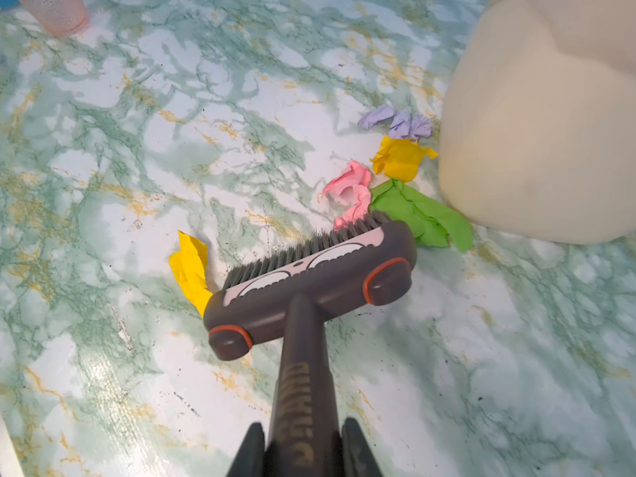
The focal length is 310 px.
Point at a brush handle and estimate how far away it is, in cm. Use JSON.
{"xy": [301, 463], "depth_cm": 7.6}
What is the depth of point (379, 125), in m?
0.35
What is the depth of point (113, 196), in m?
0.31
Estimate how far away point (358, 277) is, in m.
0.16
